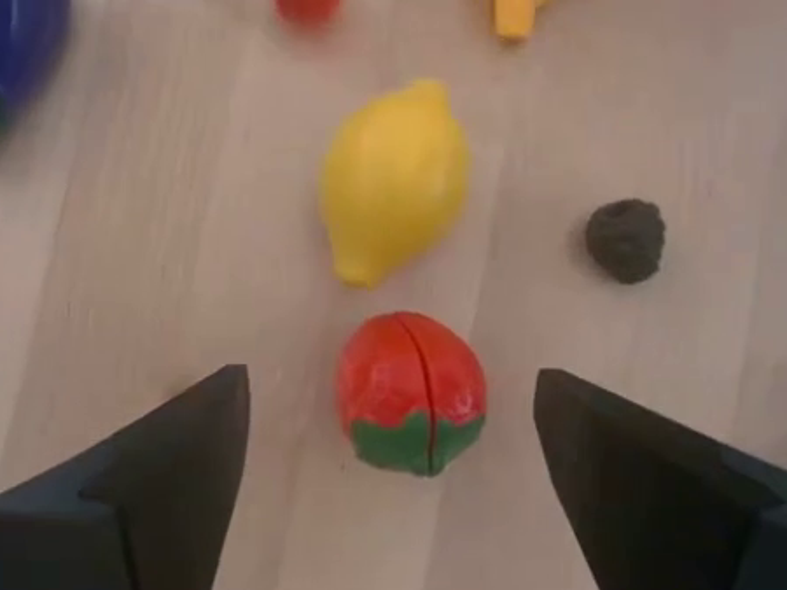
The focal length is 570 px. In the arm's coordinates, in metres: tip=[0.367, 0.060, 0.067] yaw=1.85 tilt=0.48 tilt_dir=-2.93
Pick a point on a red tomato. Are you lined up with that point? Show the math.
Red tomato: at (411, 393)
Where the gripper would land: (373, 401)
Offset right in the image ≈ 0.010 m
Offset up in the image ≈ 0.002 m
Image right, in the arm's axes = (cos(yaw), sin(yaw)) = (cos(1.85), sin(1.85)) = (-0.276, 0.961)
Image up, in the arm's axes = (-sin(yaw), cos(yaw)) = (-0.961, -0.276)
Move = offset right × image right + offset up × image up = 0.010 × (-0.276, 0.961) + 0.002 × (-0.961, -0.276) = (-0.005, 0.009) m
New position = tip + move = (0.367, 0.060) + (-0.005, 0.009) = (0.362, 0.069) m
Length of the move = √((-0.005)² + 0.009²) = 0.010 m
Lined up (within 0.02 m)? 0.010 < 0.02, so yes
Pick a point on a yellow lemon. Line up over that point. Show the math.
Yellow lemon: at (390, 179)
Where the gripper would land: (373, 401)
Offset right in the image ≈ 0.005 m
Offset up in the image ≈ 0.058 m
Image right, in the arm's axes = (cos(yaw), sin(yaw)) = (cos(1.85), sin(1.85)) = (-0.276, 0.961)
Image up, in the arm's axes = (-sin(yaw), cos(yaw)) = (-0.961, -0.276)
Move = offset right × image right + offset up × image up = 0.005 × (-0.276, 0.961) + 0.058 × (-0.961, -0.276) = (-0.057, -0.011) m
New position = tip + move = (0.367, 0.060) + (-0.057, -0.011) = (0.310, 0.049) m
Length of the move = √((-0.057)² + (-0.011)²) = 0.058 m
Lined up before moving (within 0.02 m)? 0.058 ≥ 0.02, so no
